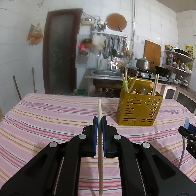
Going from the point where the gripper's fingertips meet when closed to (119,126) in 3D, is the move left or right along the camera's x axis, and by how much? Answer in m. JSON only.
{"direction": "right", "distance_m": 0.076}

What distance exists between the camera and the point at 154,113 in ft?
0.98

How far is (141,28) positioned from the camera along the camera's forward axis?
48.56 inches

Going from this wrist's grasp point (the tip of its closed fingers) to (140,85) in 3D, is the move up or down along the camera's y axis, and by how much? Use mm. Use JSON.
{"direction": "up", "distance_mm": 79}

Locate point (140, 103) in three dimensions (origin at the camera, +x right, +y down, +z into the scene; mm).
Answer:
(142, 19, 289)

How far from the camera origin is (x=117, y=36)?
126.2 cm

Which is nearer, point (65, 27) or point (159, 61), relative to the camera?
point (65, 27)

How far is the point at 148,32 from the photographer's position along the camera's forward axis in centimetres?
126.4

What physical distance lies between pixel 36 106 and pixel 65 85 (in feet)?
4.34

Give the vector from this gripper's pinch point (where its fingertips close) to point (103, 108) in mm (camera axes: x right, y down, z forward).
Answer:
(22, 16, 279)

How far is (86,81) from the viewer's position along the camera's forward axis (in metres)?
1.60

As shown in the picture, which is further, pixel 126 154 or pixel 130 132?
pixel 130 132

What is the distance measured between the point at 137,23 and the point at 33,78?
2.22 meters

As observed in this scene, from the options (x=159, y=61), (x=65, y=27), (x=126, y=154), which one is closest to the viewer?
(x=126, y=154)

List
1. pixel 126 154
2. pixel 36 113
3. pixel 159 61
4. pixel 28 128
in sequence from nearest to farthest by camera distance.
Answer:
pixel 126 154 → pixel 28 128 → pixel 36 113 → pixel 159 61

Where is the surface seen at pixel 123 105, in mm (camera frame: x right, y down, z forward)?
(82, 24, 296)

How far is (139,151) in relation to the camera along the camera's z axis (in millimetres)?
62

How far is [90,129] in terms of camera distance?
3.48 inches

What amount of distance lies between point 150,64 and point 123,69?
0.47m

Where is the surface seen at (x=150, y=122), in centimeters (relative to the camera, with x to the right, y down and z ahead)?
(20.5, 10.0, 31.8)

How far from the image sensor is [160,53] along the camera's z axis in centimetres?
143.3

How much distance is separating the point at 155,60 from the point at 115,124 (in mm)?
1808

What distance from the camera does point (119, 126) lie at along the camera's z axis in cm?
31.4

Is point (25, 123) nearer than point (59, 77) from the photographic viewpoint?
Yes

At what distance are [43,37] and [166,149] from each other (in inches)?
77.67

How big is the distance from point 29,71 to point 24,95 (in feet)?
1.42

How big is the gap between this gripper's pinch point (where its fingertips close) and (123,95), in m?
0.20
